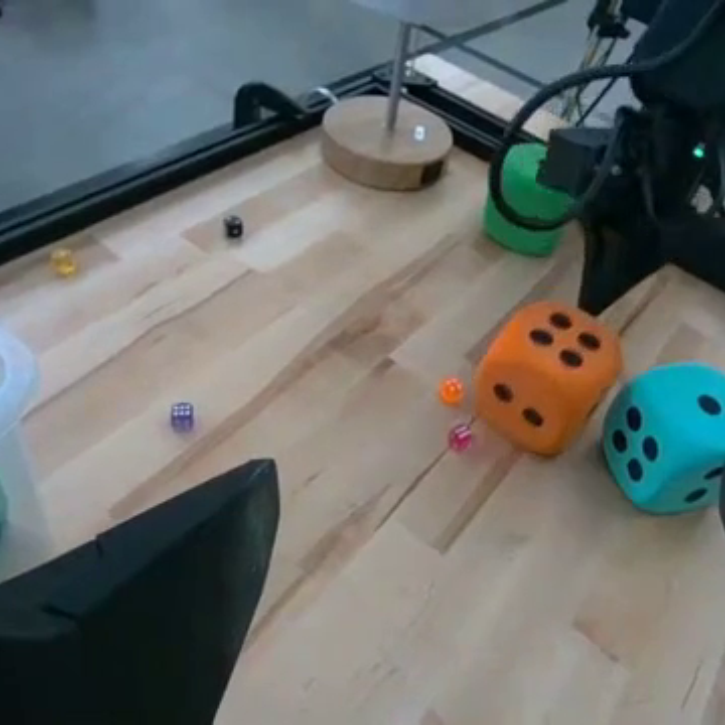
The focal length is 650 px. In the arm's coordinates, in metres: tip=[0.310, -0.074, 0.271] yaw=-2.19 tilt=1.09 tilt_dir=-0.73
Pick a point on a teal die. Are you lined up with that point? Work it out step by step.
Teal die: at (683, 419)
Going straight down, the gripper lands: below the image
Offset right in the image ≈ 0.197 m
Offset up in the image ≈ 0.203 m
Image right, in the arm's axes = (cos(yaw), sin(yaw)) = (cos(-2.19), sin(-2.19)) = (-0.580, -0.814)
Image up, in the arm's axes = (-sin(yaw), cos(yaw)) = (0.814, -0.580)
Move = offset right * image right + offset up * image up = 0.197 * (-0.580, -0.814) + 0.203 * (0.814, -0.580) = (0.051, -0.278) m
Goal = tip + move = (0.310, -0.074) + (0.051, -0.278) = (0.361, -0.352) m
Length of the move = sqrt(0.051^2 + (-0.278)^2) = 0.283 m
Lined up (within 0.02 m)? 0.283 >= 0.02, so no
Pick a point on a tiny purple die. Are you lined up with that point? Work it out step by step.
Tiny purple die: at (182, 411)
Going straight down, the gripper lands: below the image
Offset right in the image ≈ -0.127 m
Offset up in the image ≈ 0.206 m
Image right, in the arm's axes = (cos(yaw), sin(yaw)) = (cos(-2.19), sin(-2.19)) = (-0.580, -0.814)
Image up, in the arm's axes = (-sin(yaw), cos(yaw)) = (0.814, -0.580)
Move = offset right * image right + offset up * image up = -0.127 * (-0.580, -0.814) + 0.206 * (0.814, -0.580) = (0.241, -0.016) m
Goal = tip + move = (0.310, -0.074) + (0.241, -0.016) = (0.551, -0.090) m
Length of the move = sqrt(0.241^2 + (-0.016)^2) = 0.242 m
Lined up (within 0.02 m)? 0.242 >= 0.02, so no
